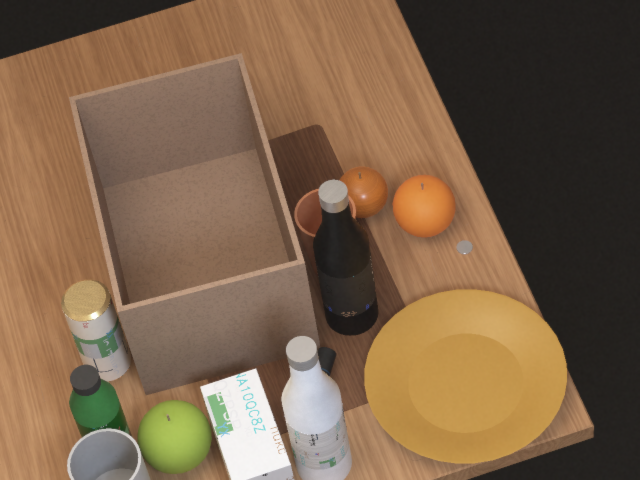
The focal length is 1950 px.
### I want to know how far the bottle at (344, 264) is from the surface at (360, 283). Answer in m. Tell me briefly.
Somewhere around 0.05 m.

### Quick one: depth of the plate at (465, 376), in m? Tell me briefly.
Around 2.12 m.

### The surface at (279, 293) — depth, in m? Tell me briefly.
2.06 m, roughly.

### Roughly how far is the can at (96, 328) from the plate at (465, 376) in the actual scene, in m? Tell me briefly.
0.40 m

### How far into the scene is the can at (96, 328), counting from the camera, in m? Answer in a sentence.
It's 2.07 m away.

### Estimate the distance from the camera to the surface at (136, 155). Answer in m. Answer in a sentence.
I'd estimate 2.28 m.

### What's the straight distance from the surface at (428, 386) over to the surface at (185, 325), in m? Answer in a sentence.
It comes to 0.27 m.

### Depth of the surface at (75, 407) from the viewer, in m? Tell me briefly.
About 2.02 m.

